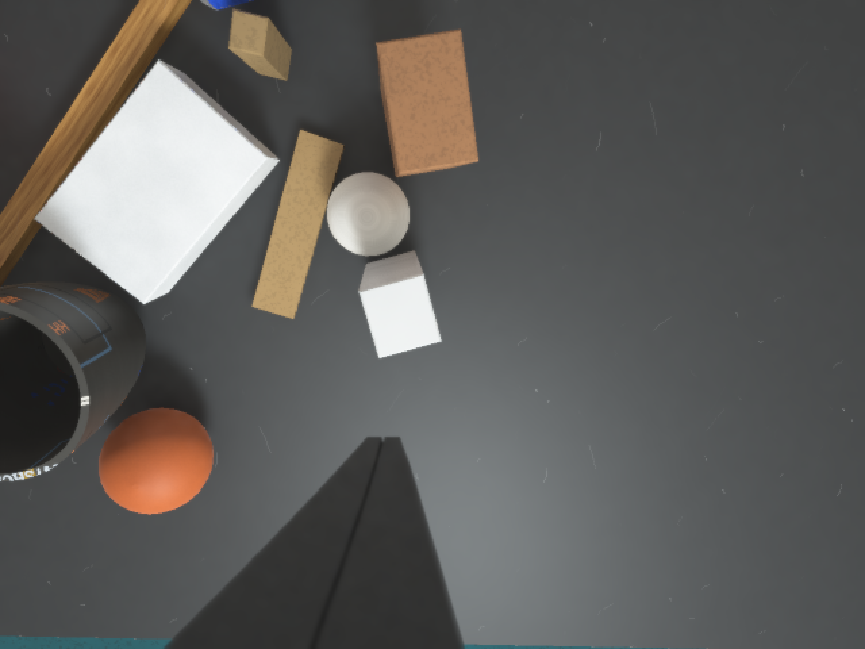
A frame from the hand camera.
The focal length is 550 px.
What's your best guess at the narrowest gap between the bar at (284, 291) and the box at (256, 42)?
25 mm
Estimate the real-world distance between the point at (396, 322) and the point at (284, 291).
99 mm
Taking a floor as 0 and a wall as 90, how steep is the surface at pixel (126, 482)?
11 degrees
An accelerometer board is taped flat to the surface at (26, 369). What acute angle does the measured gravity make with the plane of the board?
14 degrees
